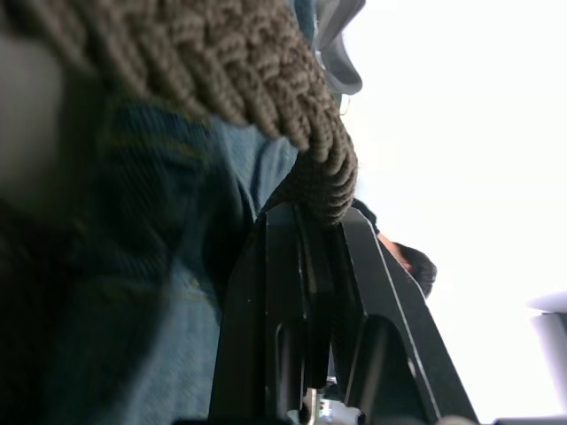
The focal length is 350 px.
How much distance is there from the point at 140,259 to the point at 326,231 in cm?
4.3

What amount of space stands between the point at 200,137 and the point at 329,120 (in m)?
0.037

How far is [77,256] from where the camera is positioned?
0.246 ft

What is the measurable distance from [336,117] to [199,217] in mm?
45

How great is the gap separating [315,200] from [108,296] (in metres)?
0.050

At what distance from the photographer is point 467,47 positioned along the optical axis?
718mm

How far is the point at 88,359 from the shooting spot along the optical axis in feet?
0.249

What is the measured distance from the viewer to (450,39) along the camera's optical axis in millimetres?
708

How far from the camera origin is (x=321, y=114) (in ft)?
0.203

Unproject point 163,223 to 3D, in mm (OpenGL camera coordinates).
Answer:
(-28, -3, -83)

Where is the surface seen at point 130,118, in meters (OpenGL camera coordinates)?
(-0.032, 0.020, -0.074)

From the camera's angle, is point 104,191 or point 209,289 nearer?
point 104,191

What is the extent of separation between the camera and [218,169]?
94 millimetres

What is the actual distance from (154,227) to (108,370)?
0.034m

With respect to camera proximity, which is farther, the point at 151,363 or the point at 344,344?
the point at 151,363

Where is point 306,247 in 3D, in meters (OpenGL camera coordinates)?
(0.005, -0.007, -0.069)

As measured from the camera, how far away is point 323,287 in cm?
6.3

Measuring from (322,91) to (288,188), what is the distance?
0.029 metres

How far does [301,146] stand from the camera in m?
0.061

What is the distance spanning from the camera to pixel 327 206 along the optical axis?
7.3 centimetres

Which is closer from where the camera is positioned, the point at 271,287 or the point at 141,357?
the point at 271,287
